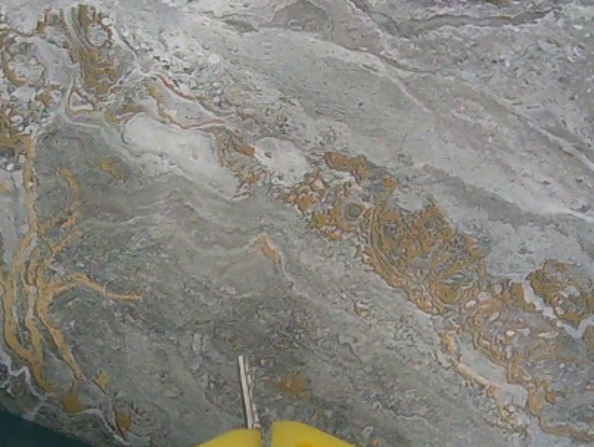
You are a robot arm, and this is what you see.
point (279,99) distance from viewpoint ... 0.18 m
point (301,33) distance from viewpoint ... 0.18 m
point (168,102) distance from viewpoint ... 0.17 m
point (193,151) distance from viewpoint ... 0.17 m
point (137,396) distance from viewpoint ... 0.16 m
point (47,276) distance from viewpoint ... 0.16 m
